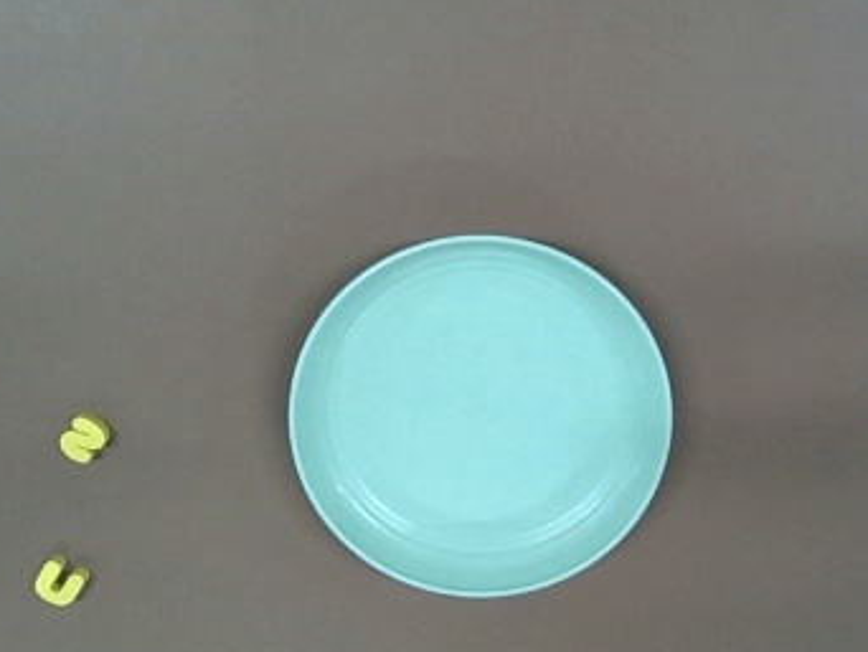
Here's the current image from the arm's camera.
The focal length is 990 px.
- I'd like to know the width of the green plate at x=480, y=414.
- Approx. 20.0 centimetres.
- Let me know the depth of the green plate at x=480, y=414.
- Approx. 53.0 centimetres.
